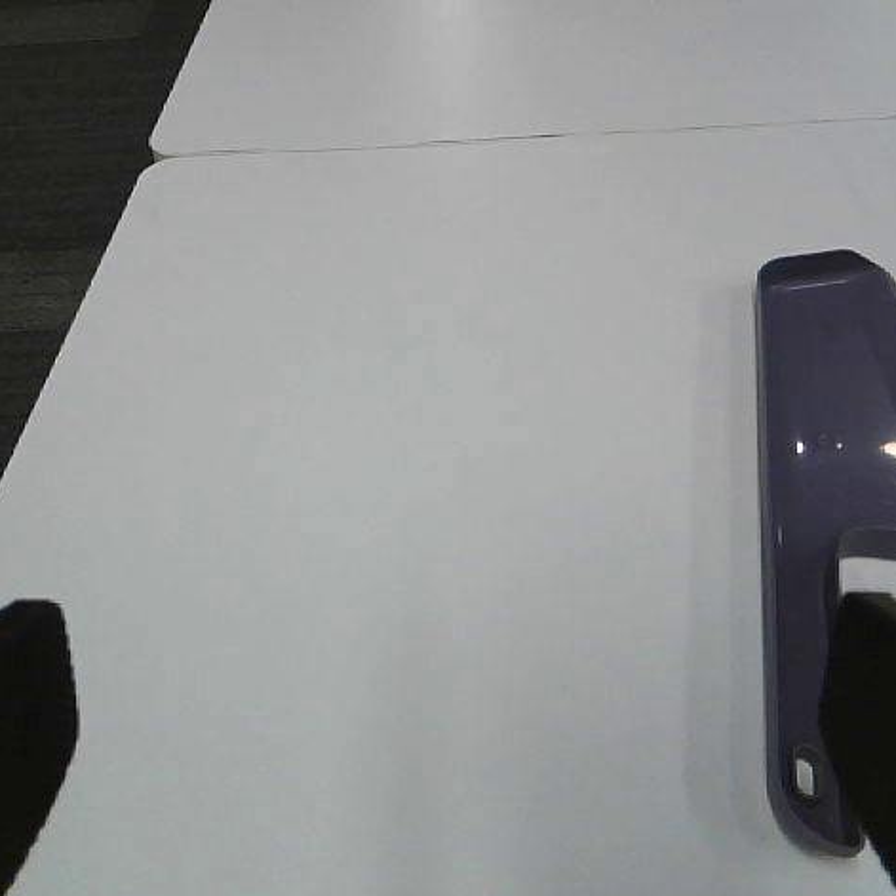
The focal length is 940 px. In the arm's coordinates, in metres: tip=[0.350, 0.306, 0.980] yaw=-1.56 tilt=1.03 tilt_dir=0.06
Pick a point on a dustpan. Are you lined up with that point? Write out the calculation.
Dustpan: at (853, 438)
Going straight down, the gripper lands: below the picture
Gap right in the picture ~ 0.186 m
Gap up in the picture ~ 0.232 m
Picture right, in the arm's axes = (cos(yaw), sin(yaw)) = (cos(-1.56), sin(-1.56)) = (0.011, -1.000)
Picture up, in the arm's axes = (-sin(yaw), cos(yaw)) = (1.000, 0.011)
Move = gap right * picture right + gap up * picture up = 0.186 * (0.011, -1.000) + 0.232 * (1.000, 0.011) = (0.234, -0.183) m
Goal = tip + move = (0.350, 0.306) + (0.234, -0.183) = (0.584, 0.123) m
Length of the move = sqrt(0.234**2 + (-0.183)**2) = 0.297 m
Lined up (within 0.02 m)? 0.297 >= 0.02, so no
